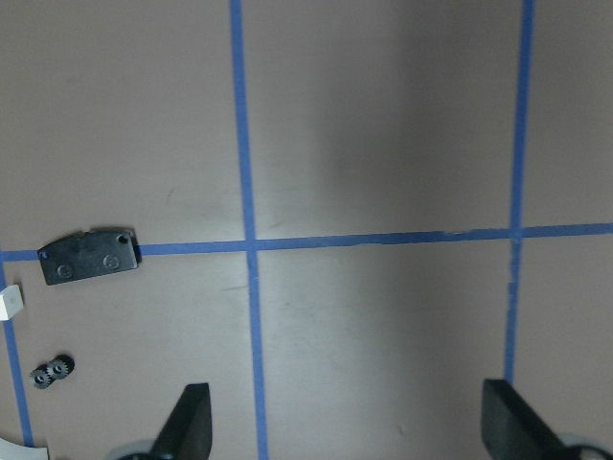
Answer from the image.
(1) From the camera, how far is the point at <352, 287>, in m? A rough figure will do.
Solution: roughly 0.40 meters
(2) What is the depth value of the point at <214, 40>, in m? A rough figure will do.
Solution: roughly 0.36 meters
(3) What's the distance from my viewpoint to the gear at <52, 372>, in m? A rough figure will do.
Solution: roughly 0.41 meters
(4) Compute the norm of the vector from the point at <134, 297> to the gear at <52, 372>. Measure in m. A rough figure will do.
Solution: roughly 0.10 meters
